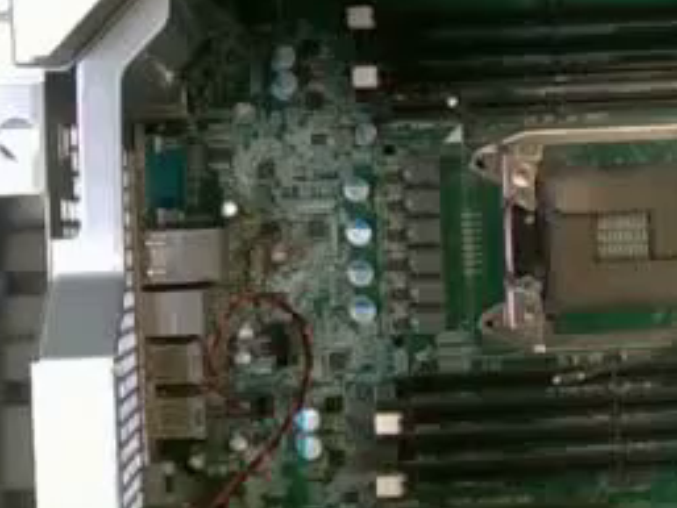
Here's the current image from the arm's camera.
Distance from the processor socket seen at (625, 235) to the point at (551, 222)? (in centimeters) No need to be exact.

Roughly 3 centimeters

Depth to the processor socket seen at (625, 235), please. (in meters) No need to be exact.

Roughly 0.37 meters

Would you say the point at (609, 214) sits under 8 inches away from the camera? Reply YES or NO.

NO

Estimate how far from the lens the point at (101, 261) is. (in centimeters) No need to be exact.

Roughly 23 centimeters

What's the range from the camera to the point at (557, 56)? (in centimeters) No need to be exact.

Roughly 36 centimeters

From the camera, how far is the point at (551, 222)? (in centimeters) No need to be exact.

Roughly 36 centimeters

